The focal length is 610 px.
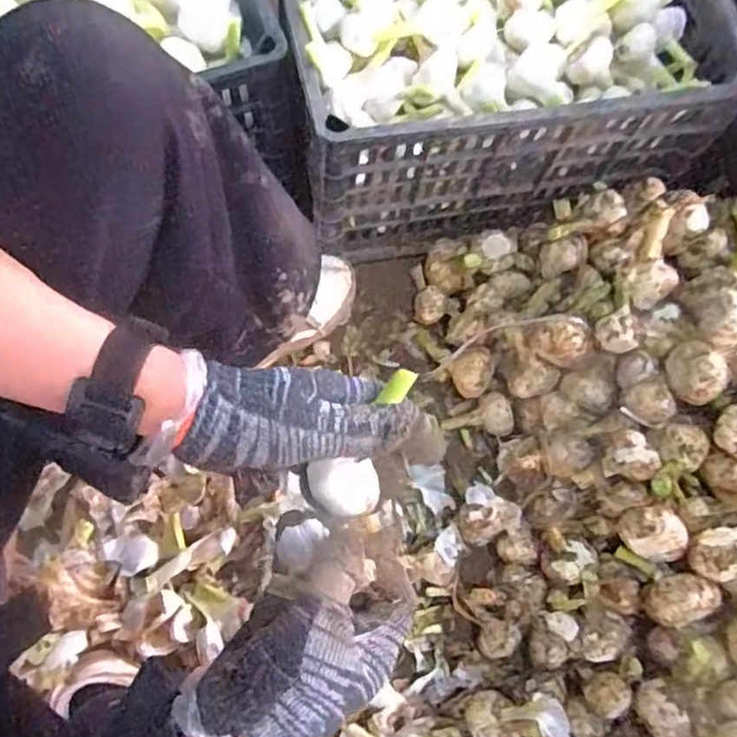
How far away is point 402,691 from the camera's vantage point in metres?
0.596

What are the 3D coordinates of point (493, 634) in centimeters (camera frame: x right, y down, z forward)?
(11.9, 26.2, 59.6)

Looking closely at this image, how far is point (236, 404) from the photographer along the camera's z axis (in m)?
0.293

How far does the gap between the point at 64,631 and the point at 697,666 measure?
56.3 cm

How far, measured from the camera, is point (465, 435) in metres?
0.704

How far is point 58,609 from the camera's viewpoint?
54.2 cm

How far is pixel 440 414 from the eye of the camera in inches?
28.19

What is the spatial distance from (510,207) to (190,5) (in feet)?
1.336

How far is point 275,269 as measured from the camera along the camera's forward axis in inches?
20.76

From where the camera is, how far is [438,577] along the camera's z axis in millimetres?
621

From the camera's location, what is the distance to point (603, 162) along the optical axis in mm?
709

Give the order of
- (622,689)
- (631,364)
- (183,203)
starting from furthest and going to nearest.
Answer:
(631,364)
(622,689)
(183,203)

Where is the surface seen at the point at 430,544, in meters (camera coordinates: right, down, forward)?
(0.061, 0.184, 0.630)

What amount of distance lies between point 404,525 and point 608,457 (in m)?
0.212

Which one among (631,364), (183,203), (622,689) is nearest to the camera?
(183,203)

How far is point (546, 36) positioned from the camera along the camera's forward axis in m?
0.669

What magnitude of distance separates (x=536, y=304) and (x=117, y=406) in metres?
0.508

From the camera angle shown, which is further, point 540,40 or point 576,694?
point 540,40

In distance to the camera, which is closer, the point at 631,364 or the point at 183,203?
the point at 183,203

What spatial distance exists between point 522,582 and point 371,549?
35.1cm

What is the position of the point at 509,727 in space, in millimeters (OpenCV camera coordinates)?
(126, 328, 549)

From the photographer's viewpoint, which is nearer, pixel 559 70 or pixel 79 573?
pixel 79 573

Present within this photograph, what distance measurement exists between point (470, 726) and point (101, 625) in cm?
36.9
